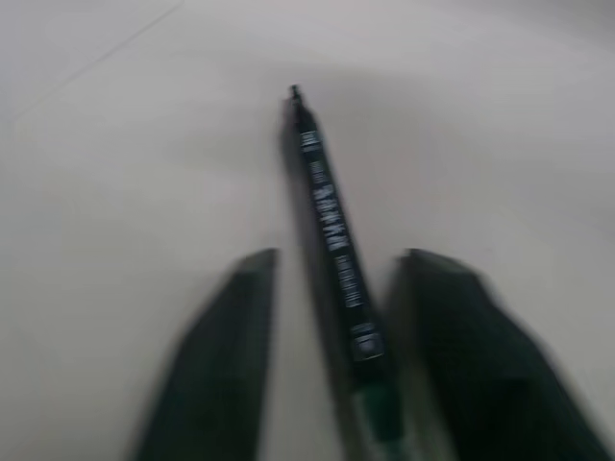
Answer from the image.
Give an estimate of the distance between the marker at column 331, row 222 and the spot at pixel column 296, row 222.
The actual distance between the marker at column 331, row 222 and the spot at pixel column 296, row 222 is close to 0.5 in.
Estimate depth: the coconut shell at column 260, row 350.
I don't see any coconut shell in this image.
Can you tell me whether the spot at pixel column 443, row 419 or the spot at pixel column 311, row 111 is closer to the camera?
In the depth comparison of the spot at pixel column 443, row 419 and the spot at pixel column 311, row 111, the closer one is the spot at pixel column 443, row 419.
